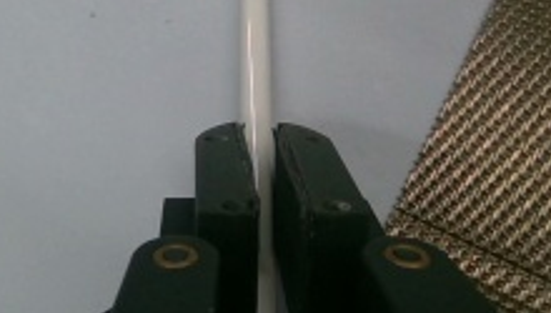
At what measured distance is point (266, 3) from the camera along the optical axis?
0.405 ft

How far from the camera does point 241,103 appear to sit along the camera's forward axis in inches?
4.70

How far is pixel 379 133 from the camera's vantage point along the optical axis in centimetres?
11.3

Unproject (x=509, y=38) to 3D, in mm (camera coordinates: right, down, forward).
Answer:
(46, -23, 112)

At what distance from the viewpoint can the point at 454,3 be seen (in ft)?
0.381

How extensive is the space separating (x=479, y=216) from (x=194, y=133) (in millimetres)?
60

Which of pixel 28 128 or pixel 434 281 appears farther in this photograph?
pixel 28 128

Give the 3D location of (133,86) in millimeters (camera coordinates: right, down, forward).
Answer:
(-33, -17, 125)

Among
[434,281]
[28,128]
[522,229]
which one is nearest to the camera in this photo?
[434,281]

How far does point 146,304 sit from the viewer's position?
60mm

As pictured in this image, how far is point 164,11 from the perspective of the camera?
128 mm

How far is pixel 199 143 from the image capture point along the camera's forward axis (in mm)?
92

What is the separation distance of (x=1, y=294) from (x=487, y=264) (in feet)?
0.338

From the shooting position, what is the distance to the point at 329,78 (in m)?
0.118

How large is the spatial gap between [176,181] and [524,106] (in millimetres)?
71

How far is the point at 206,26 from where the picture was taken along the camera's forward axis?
0.125 metres

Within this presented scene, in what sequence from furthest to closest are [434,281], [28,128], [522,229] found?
[28,128]
[522,229]
[434,281]

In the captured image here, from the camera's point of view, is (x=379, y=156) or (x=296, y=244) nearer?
(x=296, y=244)

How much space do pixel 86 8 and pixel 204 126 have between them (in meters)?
0.045

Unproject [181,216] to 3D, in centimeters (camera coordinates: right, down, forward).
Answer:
(-1.5, 0.9, 8.4)

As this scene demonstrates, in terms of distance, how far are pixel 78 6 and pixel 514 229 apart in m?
0.109

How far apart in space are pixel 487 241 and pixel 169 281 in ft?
0.214
